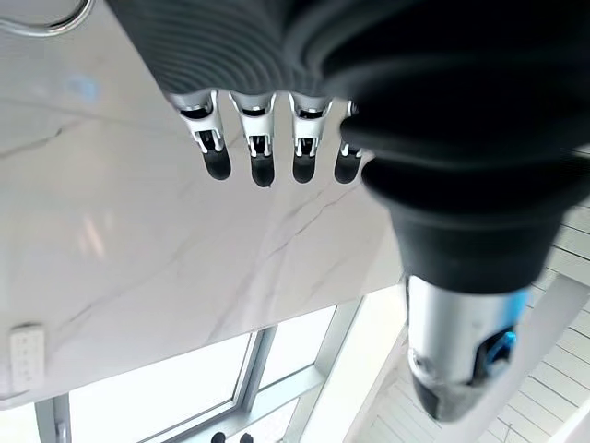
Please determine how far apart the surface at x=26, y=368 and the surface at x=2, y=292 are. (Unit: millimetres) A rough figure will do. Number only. 239
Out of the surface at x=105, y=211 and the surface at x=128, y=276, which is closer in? surface at x=105, y=211
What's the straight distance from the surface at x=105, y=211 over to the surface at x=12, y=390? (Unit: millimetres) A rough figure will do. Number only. 560
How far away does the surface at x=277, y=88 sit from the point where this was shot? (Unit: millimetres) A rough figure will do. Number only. 67
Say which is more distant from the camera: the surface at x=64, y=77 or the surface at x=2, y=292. surface at x=2, y=292
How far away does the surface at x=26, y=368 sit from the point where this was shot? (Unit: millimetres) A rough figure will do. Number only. 739
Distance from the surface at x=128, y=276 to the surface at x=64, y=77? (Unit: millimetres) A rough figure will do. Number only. 490
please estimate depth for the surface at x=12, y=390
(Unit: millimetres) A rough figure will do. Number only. 756
